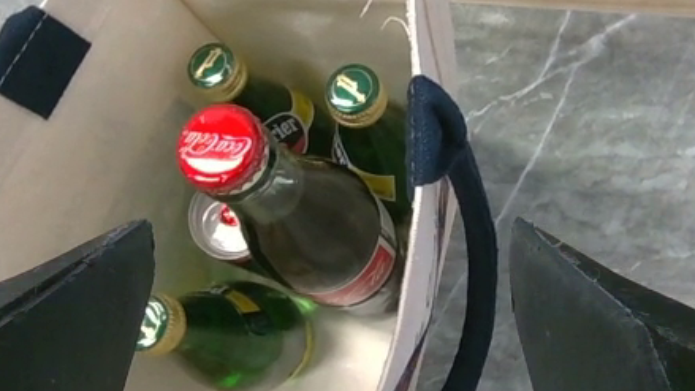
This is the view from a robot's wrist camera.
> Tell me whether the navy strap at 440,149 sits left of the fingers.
no
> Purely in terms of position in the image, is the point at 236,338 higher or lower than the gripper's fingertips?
lower
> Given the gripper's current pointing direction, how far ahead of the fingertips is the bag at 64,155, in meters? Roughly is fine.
0.10 m
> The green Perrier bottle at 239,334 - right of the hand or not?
no
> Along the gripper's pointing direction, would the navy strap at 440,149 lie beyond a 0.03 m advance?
yes
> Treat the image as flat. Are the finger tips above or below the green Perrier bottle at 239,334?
above
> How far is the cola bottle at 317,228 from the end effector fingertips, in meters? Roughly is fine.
0.09 m
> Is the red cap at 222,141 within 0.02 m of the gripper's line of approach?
no
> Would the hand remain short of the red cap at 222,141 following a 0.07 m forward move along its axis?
no
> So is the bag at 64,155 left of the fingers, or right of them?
left
